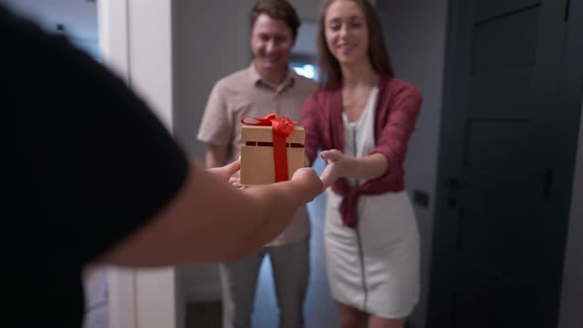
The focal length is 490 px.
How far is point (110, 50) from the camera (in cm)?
181.5
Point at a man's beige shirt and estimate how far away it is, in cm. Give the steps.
Pixel: (256, 105)
Opposite edges: (238, 71), (291, 241)
Size in the image = sqrt((291 - 238)^2 + (241 - 71)^2) = 178 px
Actual size ≈ 62.6 cm
Depth = focal length * actual size / size in the image = 490 * 62.6 / 178 = 172.3 cm
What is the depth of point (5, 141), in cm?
60.6
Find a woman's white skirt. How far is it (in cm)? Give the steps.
Pixel: (374, 255)
Opposite edges: (367, 196), (383, 317)
Size in the image = sqrt((383 - 367)^2 + (317 - 196)^2) = 122 px
Actual size ≈ 40.0 cm
Depth = focal length * actual size / size in the image = 490 * 40.0 / 122 = 160.7 cm
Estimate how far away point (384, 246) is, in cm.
159.6
